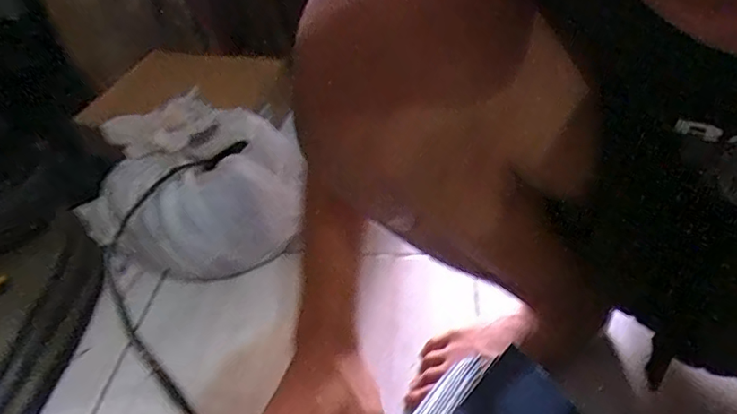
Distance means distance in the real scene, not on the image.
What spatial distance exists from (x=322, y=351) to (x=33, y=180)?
0.419 m

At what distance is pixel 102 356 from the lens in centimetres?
59.6

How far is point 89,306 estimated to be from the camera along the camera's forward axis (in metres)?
0.621

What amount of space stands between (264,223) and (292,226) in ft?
0.148

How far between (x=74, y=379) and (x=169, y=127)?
0.290 metres

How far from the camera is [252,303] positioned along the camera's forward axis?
2.081 feet

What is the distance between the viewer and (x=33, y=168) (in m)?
0.573

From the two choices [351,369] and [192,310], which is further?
[192,310]

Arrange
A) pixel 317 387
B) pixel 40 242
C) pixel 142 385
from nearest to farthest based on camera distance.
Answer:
pixel 317 387
pixel 142 385
pixel 40 242

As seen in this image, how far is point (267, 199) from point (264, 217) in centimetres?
2.2

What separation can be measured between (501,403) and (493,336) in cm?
16.1

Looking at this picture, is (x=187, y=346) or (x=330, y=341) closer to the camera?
(x=330, y=341)

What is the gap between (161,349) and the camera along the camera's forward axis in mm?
587

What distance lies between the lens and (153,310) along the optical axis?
25.28 inches

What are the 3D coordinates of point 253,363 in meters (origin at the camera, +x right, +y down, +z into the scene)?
(-0.125, 0.170, 0.585)

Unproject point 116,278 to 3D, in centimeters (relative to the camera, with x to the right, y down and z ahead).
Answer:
(-30.8, 8.7, 65.6)

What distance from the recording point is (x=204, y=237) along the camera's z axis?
1.905 ft

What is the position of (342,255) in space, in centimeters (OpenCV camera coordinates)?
(-2.0, 3.7, 41.2)

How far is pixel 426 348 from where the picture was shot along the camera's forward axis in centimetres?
56.9

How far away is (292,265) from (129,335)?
0.666ft

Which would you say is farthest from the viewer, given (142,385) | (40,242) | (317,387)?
(40,242)

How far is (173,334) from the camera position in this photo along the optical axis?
1.987 ft

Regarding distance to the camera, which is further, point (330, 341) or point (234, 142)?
point (234, 142)
